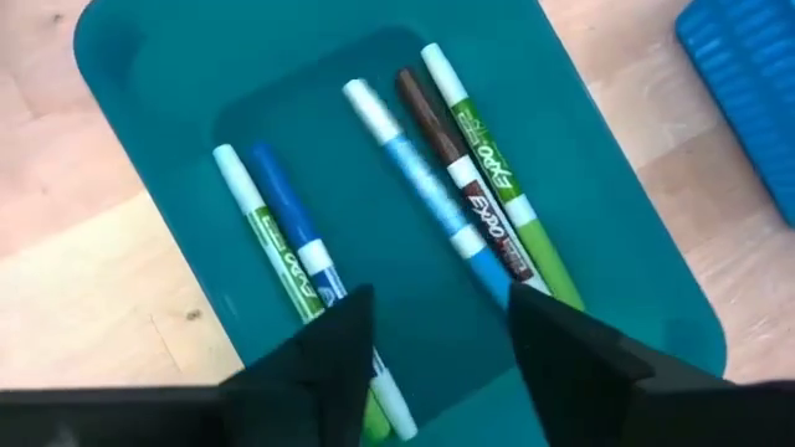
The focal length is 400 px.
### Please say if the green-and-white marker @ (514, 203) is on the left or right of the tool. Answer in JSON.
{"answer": "right"}

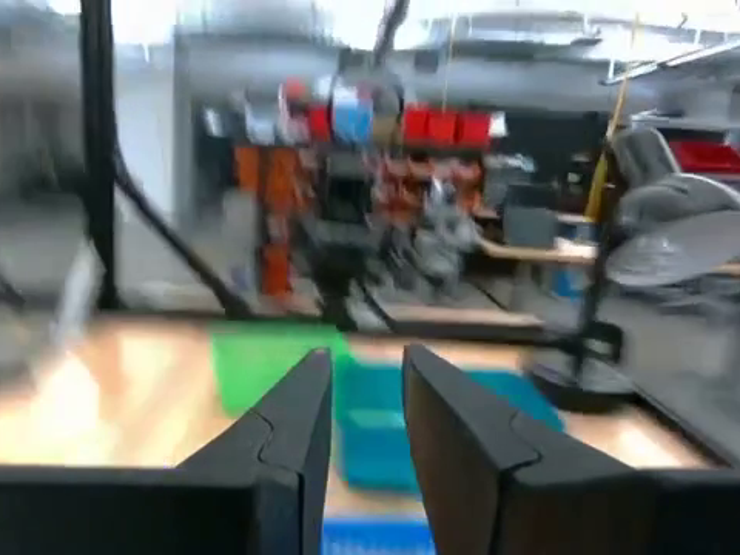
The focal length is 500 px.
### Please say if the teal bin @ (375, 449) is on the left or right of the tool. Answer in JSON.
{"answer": "right"}

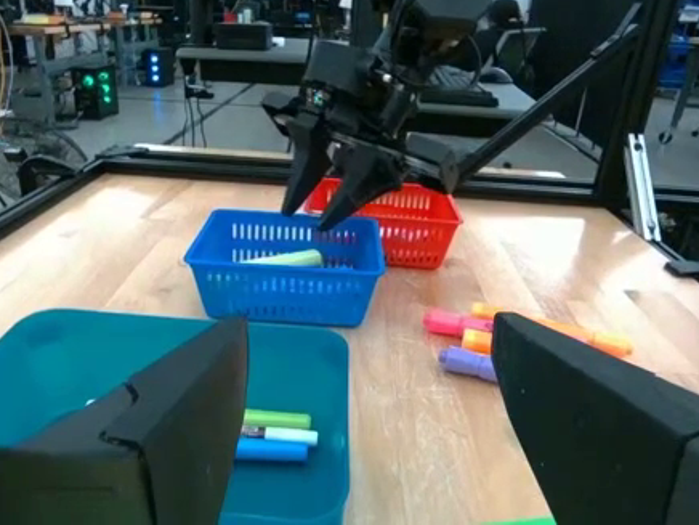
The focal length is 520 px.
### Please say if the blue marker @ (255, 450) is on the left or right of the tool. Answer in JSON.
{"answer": "left"}

